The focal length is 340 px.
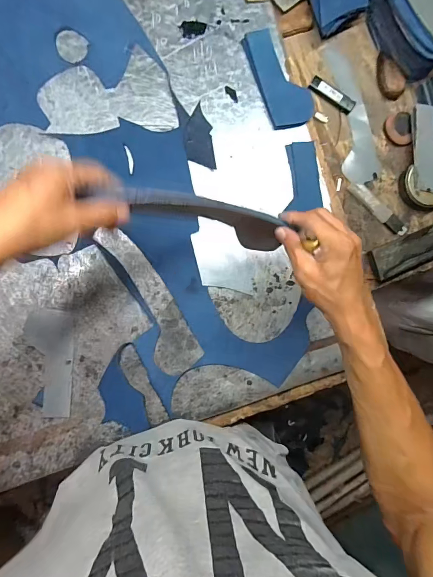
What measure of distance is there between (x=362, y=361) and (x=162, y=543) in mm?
246

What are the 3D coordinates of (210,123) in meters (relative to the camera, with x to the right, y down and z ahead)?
(-0.009, -0.243, 0.501)

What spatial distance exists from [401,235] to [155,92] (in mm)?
441

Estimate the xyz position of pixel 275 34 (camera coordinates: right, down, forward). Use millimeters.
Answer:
(89, -381, 509)

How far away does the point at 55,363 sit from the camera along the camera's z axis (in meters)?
0.465

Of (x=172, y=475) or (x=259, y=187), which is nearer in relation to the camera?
(x=172, y=475)

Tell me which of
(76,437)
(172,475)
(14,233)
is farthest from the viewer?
(76,437)

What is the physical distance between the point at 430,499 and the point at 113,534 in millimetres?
294

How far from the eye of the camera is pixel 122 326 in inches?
18.74

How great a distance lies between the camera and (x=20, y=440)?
0.455 m

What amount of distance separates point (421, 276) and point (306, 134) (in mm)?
604

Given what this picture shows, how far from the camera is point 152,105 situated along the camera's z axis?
490 millimetres

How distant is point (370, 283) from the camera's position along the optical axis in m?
0.547

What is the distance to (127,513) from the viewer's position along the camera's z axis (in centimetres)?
30.3

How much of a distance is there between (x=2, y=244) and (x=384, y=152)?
1.874ft

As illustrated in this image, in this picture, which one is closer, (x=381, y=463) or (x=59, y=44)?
(x=381, y=463)

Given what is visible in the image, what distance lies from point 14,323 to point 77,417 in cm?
15.3

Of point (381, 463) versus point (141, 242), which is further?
point (141, 242)

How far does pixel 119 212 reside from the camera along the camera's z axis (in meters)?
0.320

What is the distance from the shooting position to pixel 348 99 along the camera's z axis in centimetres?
54.4

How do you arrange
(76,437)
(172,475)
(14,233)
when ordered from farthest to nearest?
(76,437)
(172,475)
(14,233)

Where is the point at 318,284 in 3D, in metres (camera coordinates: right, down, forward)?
(0.105, -0.004, 0.352)

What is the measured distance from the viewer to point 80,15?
0.470 meters
